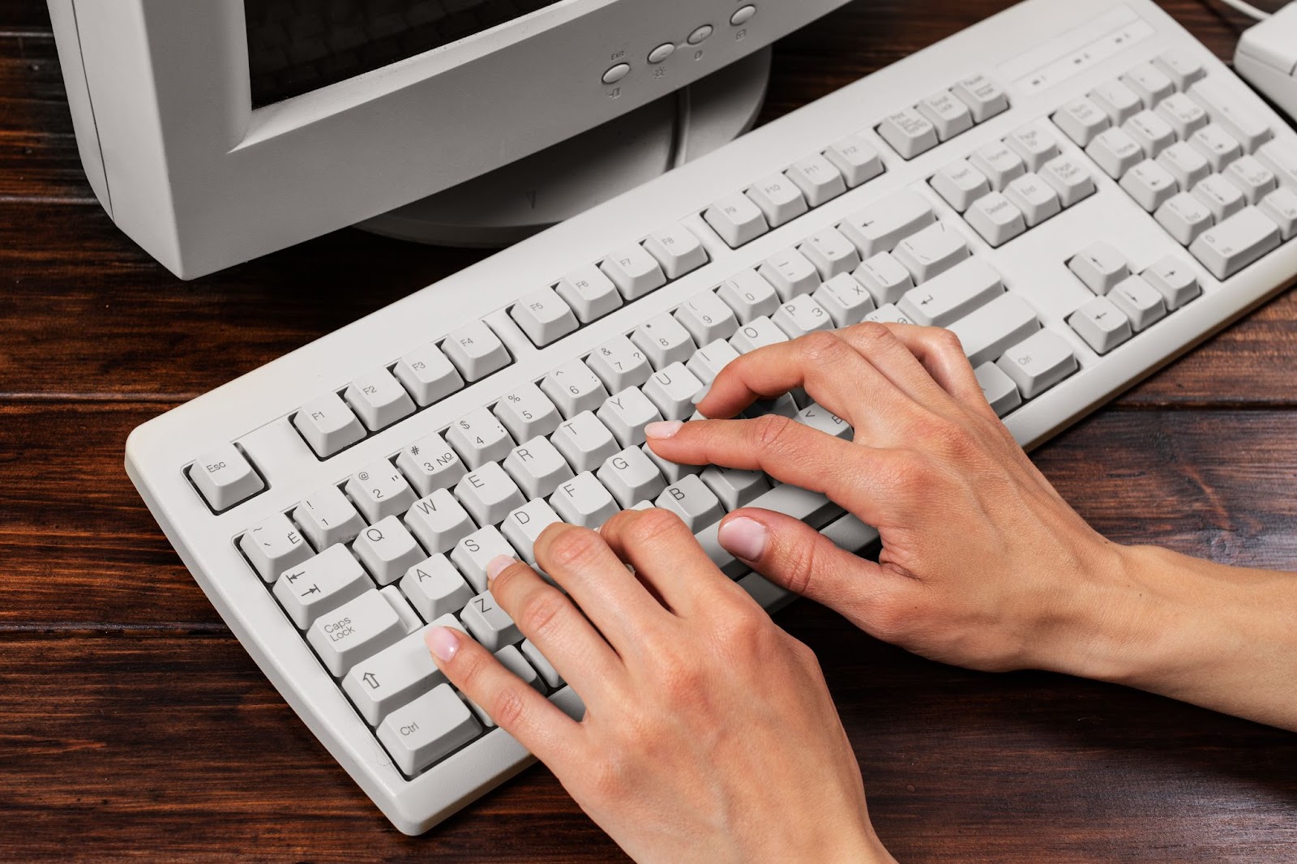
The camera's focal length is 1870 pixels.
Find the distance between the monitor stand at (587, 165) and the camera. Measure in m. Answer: Maybe 0.716 m.
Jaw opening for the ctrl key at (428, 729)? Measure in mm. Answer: 27 mm, roughly.
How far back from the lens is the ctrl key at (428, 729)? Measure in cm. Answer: Its depth is about 55.2 cm.
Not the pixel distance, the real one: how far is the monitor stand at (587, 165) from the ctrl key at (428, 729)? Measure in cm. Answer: That's roughly 25.5 cm.
